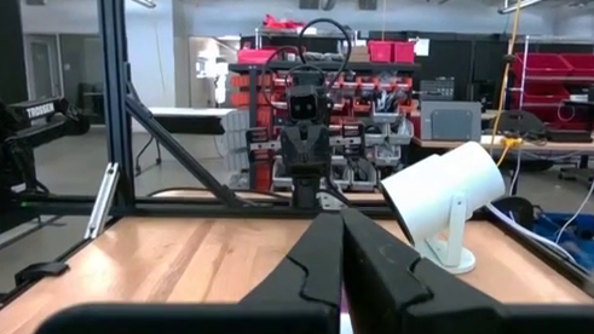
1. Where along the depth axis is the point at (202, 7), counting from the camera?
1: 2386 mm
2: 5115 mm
2
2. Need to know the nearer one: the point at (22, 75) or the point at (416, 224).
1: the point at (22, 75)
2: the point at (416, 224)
2
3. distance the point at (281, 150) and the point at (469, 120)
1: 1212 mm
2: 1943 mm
2
